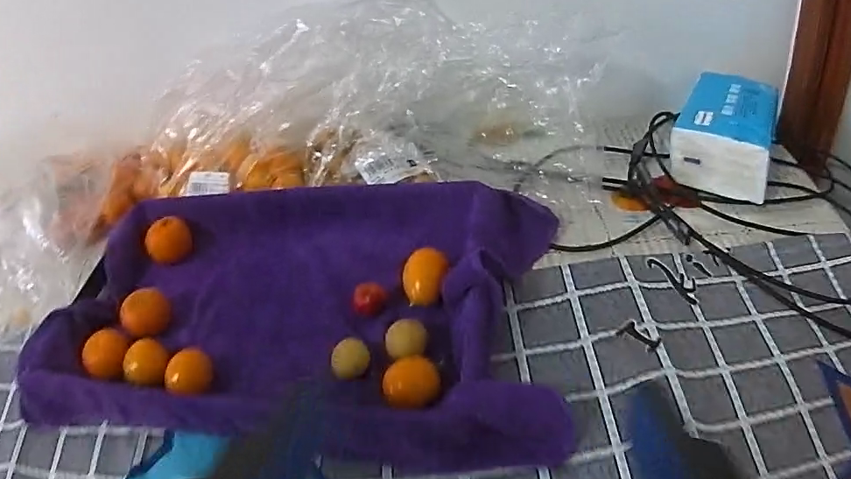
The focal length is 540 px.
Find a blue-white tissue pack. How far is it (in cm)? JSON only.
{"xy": [724, 136], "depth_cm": 40.7}
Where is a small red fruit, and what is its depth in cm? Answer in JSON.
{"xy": [367, 298], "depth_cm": 35.4}
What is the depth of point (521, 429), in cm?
26.8
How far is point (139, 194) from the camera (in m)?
0.482
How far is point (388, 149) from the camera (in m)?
0.448
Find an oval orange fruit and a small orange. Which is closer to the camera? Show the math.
Oval orange fruit: pixel (424, 274), depth ≈ 35.3 cm
Small orange: pixel (411, 381), depth ≈ 29.2 cm
Depths: 29.2 < 35.3
Answer: small orange
